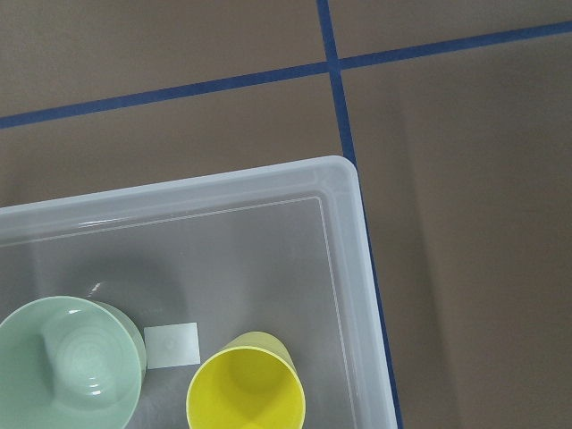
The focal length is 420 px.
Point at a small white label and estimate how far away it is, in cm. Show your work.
Location: (172, 344)
Edges: (170, 325), (174, 365)
Size in the image = sqrt((174 - 170)^2 + (365 - 325)^2) = 40 px
True size ≈ 3.4 cm
Depth = focal length * true size / size in the image = 420 * 3.4 / 40 = 35.7 cm
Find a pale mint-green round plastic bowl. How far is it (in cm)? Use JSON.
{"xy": [74, 362], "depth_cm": 34.8}
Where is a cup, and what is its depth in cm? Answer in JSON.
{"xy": [247, 386], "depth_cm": 33.9}
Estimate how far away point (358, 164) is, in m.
0.36
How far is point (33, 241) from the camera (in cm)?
35.6
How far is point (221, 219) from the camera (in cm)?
35.7
